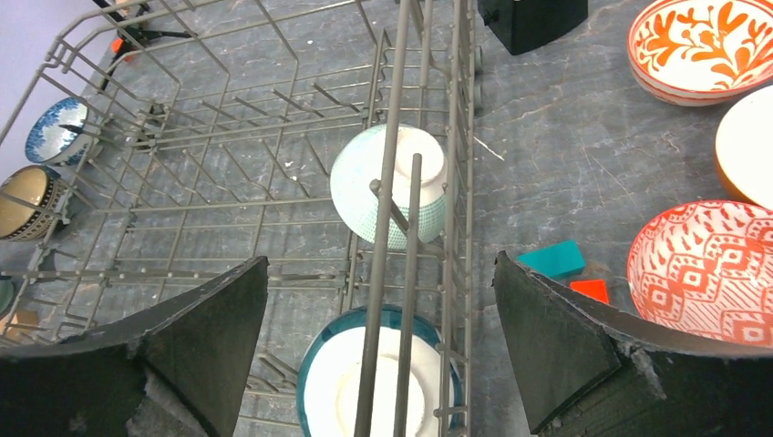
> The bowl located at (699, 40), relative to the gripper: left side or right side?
Right
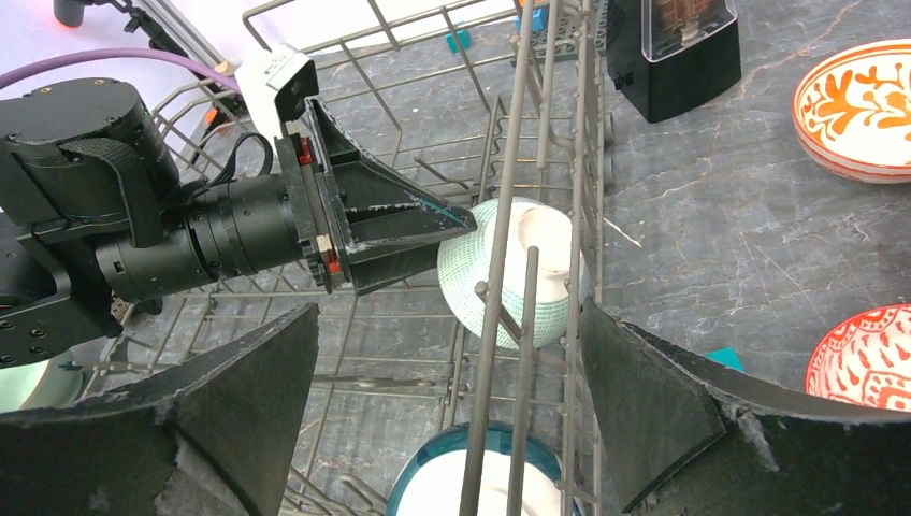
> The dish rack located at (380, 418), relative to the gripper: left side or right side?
Left
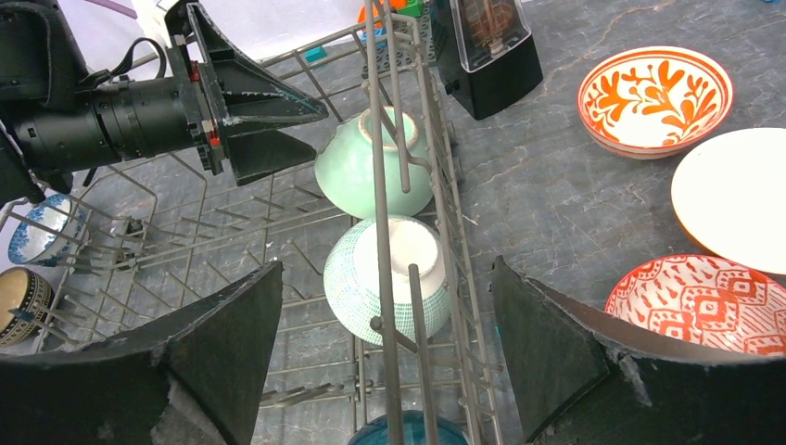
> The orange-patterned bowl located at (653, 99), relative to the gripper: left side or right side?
Right
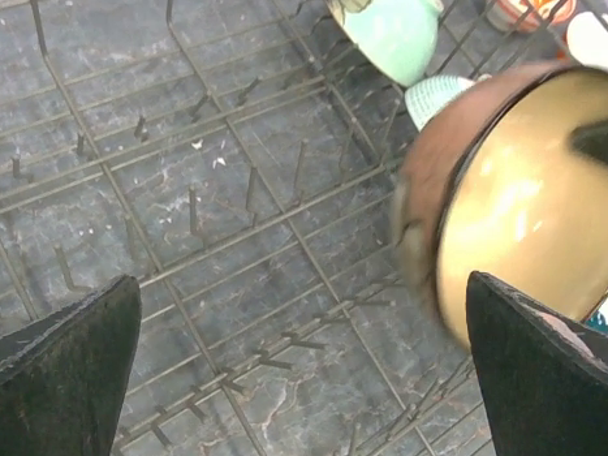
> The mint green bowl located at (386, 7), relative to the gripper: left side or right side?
Right
